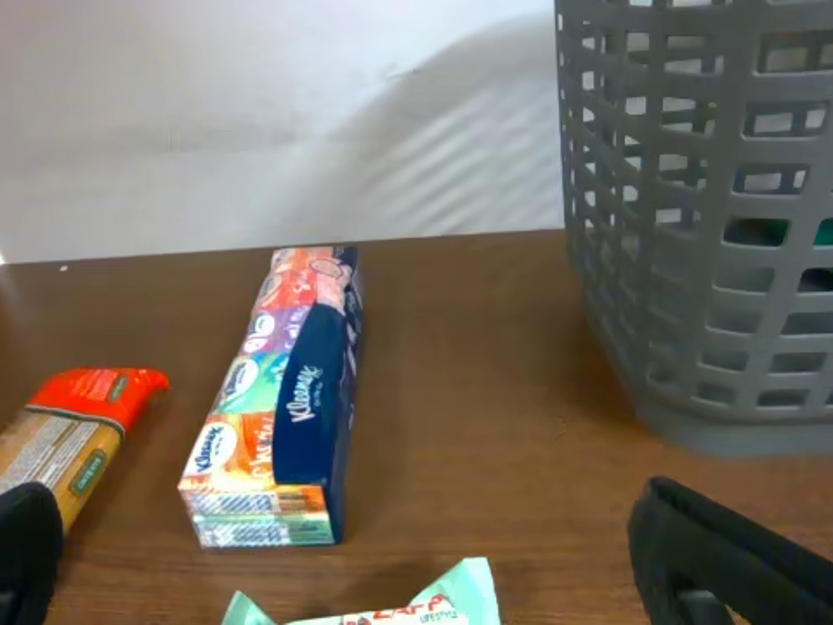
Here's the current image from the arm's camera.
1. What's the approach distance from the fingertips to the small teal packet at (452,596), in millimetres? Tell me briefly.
The axial distance from the jaws to the small teal packet at (452,596) is 71 millimetres.
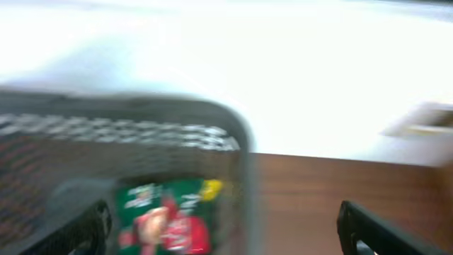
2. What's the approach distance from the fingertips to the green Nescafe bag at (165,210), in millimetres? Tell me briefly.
The axial distance from the jaws to the green Nescafe bag at (165,210) is 256 millimetres.
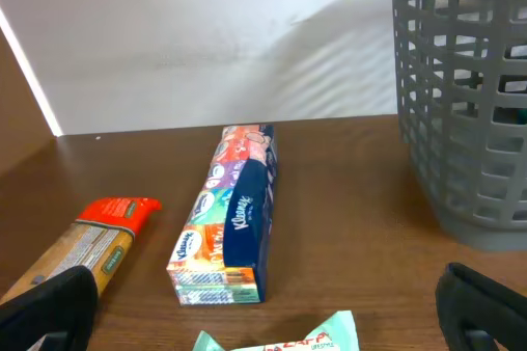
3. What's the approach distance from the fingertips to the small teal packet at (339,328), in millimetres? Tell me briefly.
The axial distance from the jaws to the small teal packet at (339,328) is 78 millimetres.
